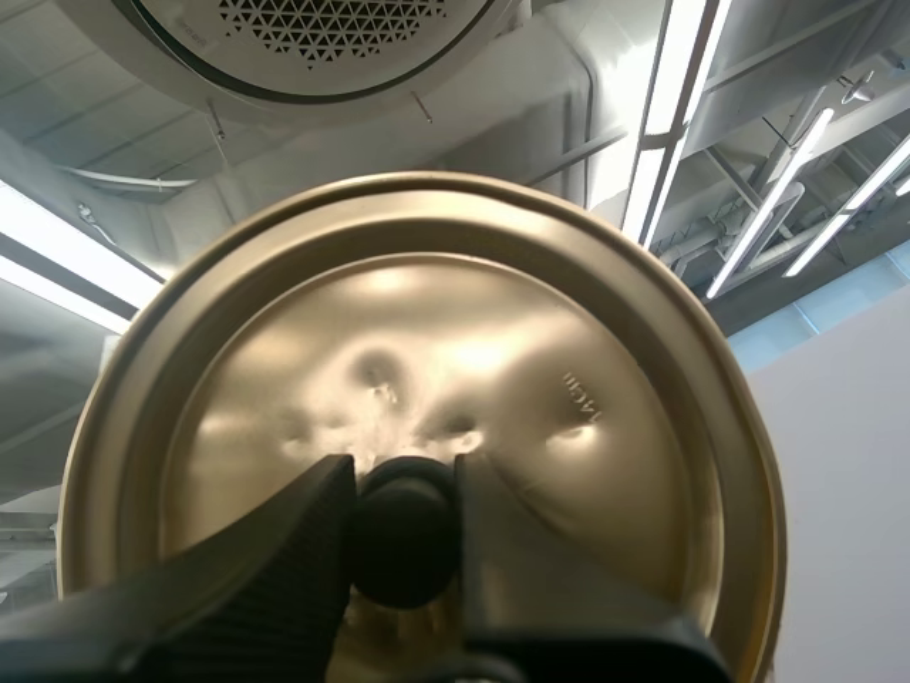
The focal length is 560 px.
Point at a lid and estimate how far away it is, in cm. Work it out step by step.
Position in the image: (441, 316)
Edges: (110, 363), (770, 449)
Apparent span = sqrt((770 - 110)**2 + (449 - 363)**2) = 666 px
Real span ~ 16.1 cm
Depth = focal length * real span / apparent span = 560 * 16.1 / 666 = 13.5 cm
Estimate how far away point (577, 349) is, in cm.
14.0
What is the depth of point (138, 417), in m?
0.136
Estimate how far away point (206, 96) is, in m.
0.736
